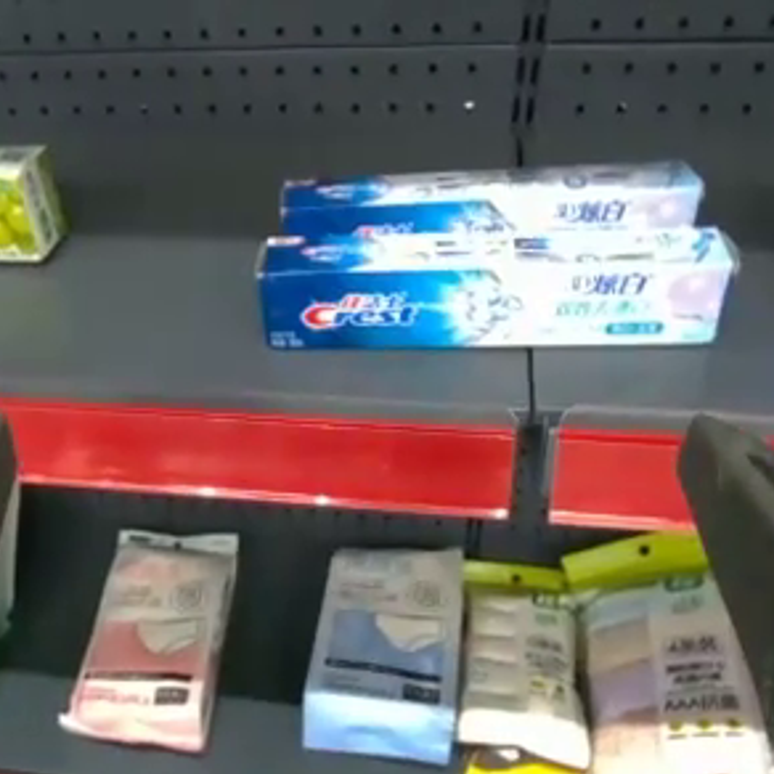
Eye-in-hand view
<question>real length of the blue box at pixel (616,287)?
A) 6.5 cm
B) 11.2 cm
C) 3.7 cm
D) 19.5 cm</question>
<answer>D</answer>
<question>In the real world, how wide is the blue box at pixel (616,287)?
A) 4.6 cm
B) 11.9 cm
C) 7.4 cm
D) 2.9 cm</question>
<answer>A</answer>
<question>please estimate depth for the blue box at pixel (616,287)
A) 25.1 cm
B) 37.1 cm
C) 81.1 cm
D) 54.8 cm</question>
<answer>B</answer>
